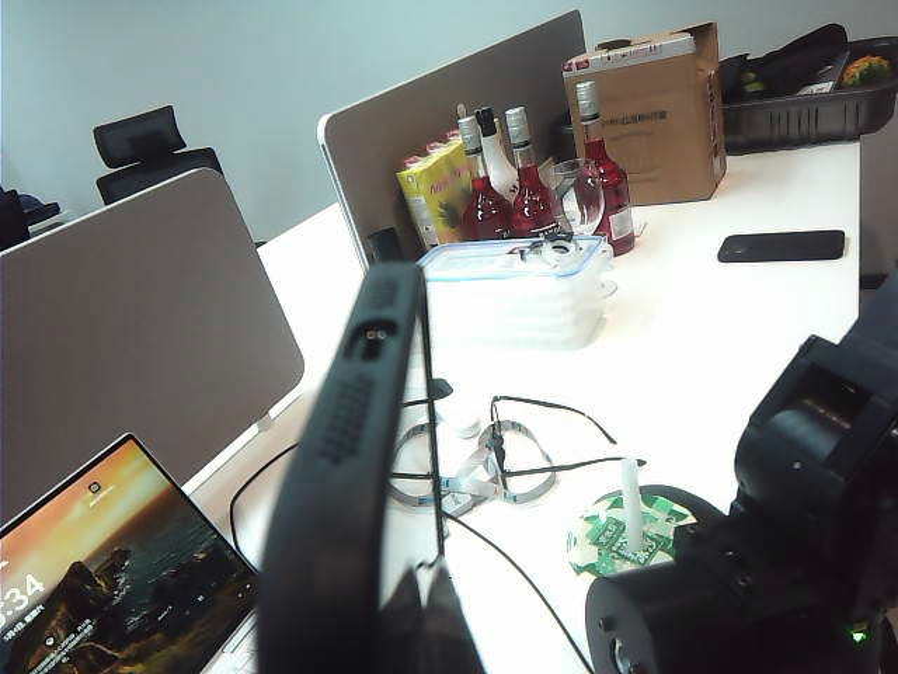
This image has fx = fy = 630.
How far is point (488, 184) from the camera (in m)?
1.07
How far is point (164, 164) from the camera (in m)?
2.38
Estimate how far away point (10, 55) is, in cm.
353.3
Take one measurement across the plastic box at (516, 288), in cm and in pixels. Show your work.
Physical size ≈ 16.2 cm
Edge pixels: (514, 240), (519, 347)
Size in pixels = sqrt((519 - 514)^2 + (347 - 240)^2) = 107 px
